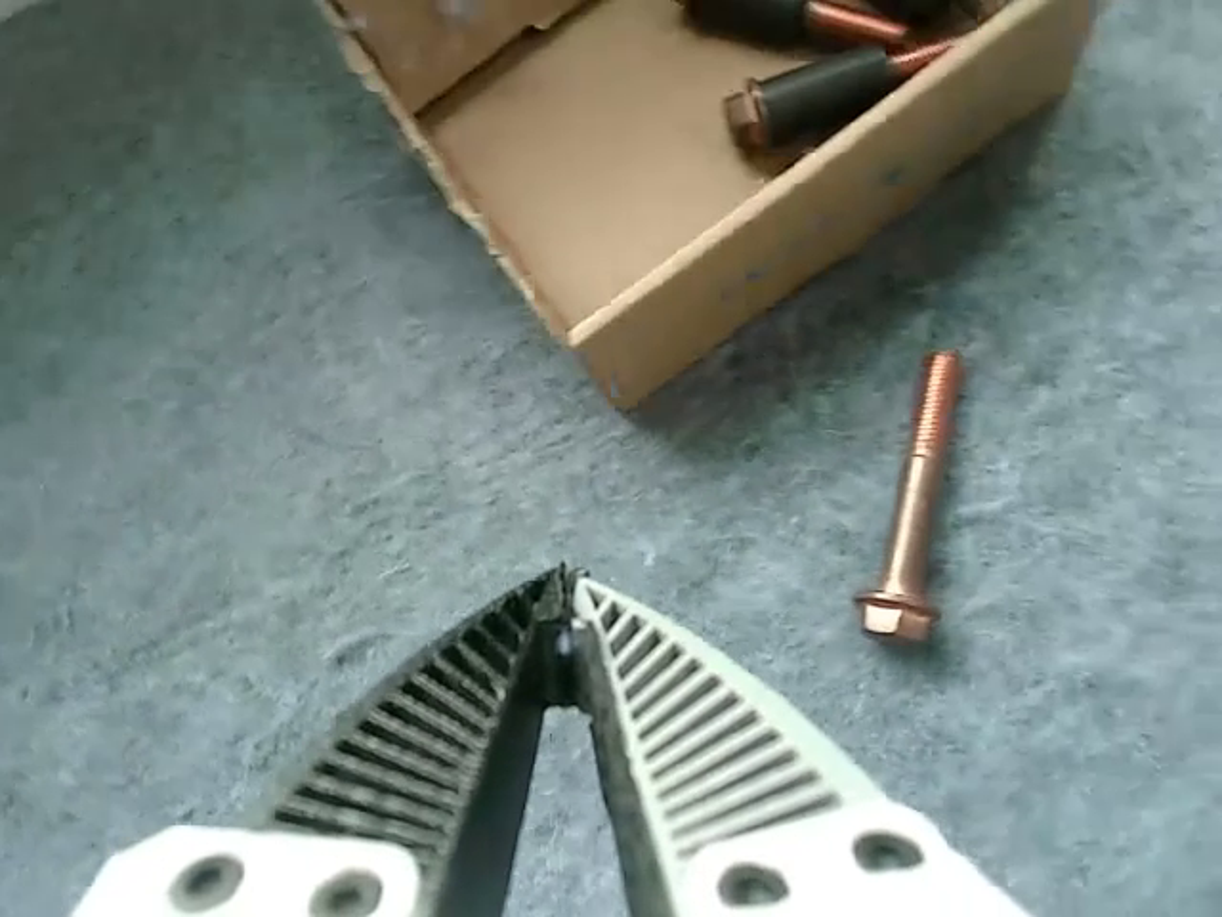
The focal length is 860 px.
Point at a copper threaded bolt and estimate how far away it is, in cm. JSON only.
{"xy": [898, 610], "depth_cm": 19.8}
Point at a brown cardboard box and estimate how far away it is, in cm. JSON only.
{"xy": [566, 125], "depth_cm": 27.7}
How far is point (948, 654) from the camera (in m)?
0.207
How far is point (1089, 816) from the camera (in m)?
0.192
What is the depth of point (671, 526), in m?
0.233
